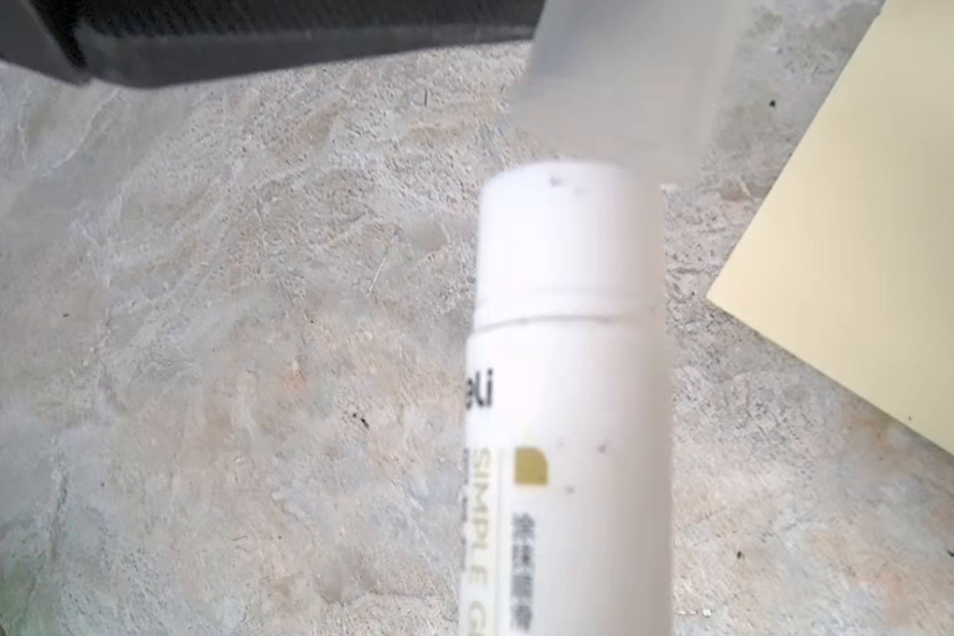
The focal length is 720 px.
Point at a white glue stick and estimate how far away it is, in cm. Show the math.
Pixel: (568, 364)
Edge pixels: (464, 553), (669, 553)
Span in pixels = 669 - 464 = 205 px
Actual span ~ 2.2 cm
Depth = focal length * actual span / span in pixels = 720 * 2.2 / 205 = 7.7 cm
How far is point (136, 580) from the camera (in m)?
0.30
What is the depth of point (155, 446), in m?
0.31
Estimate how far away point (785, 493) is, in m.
0.20
